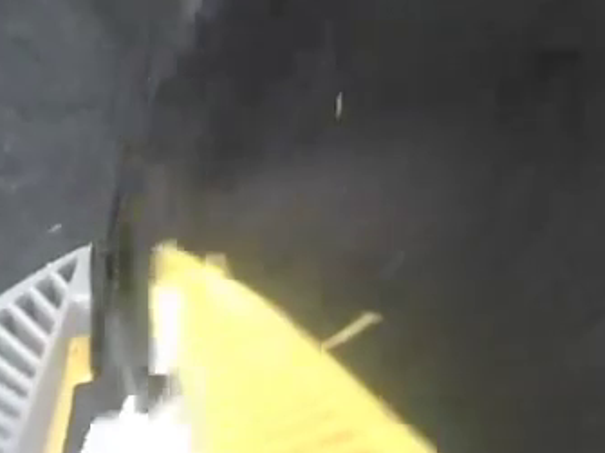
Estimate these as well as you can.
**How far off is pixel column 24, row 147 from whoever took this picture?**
roughly 13.2 cm

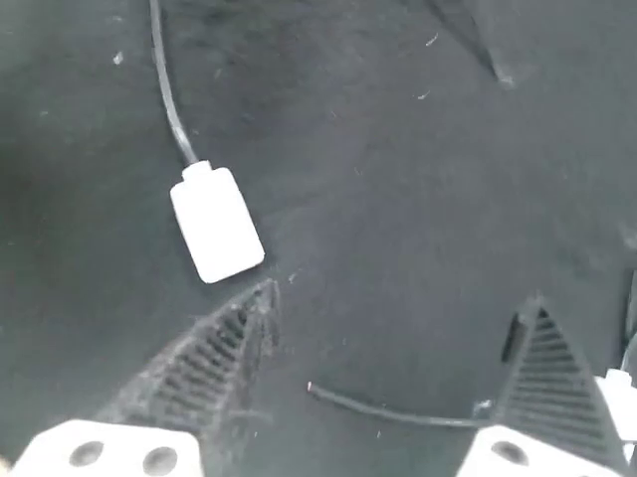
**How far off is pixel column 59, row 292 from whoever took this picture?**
roughly 21.3 cm

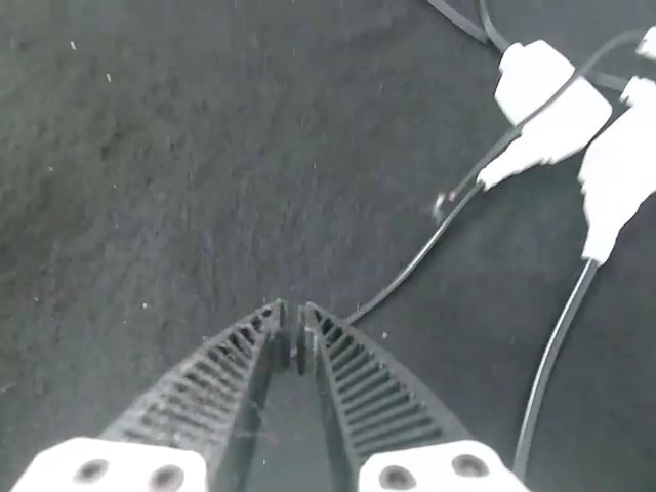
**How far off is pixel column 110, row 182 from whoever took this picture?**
roughly 22.1 cm

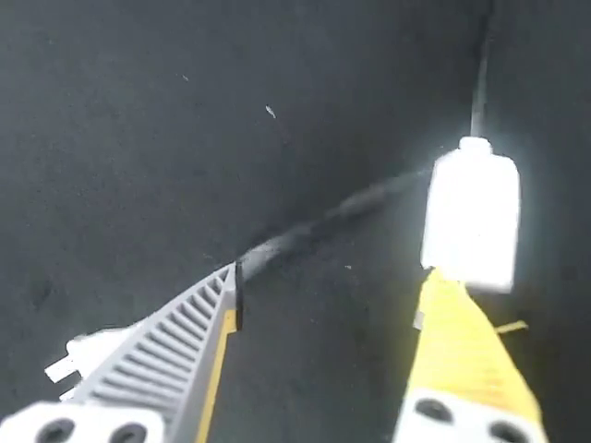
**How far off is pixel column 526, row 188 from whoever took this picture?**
roughly 18.2 cm

